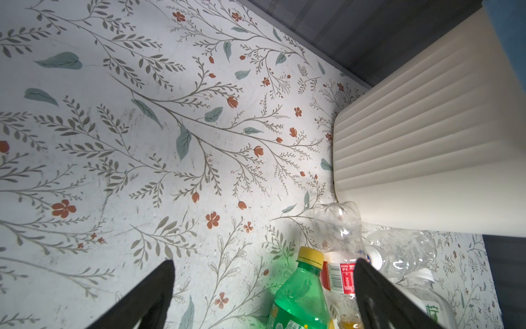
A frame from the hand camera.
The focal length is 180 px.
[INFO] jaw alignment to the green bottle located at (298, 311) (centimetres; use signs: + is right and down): 3.6, 11.6
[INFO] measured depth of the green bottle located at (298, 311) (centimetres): 18.3
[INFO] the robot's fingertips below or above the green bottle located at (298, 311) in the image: above
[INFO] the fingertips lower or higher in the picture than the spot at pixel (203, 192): lower
